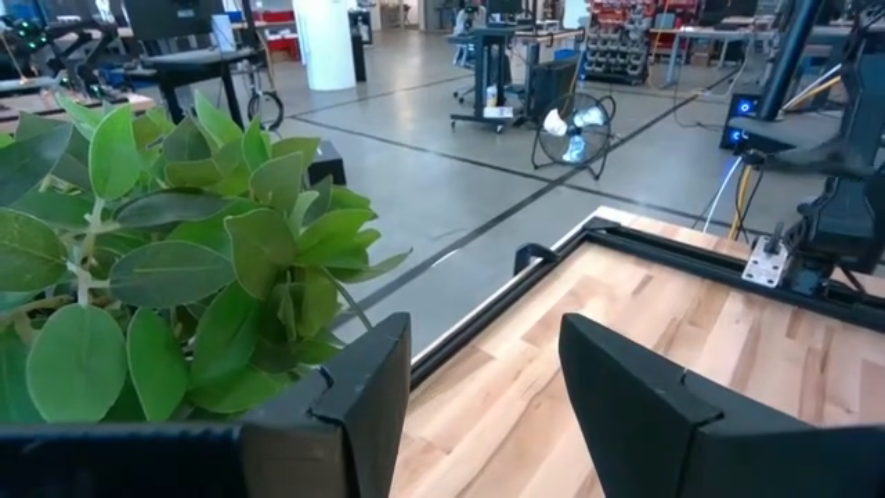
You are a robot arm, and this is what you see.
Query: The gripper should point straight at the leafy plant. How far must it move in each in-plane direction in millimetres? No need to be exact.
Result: Left by 93mm; up by 6mm
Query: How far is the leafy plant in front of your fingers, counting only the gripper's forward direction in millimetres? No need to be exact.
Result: 35mm
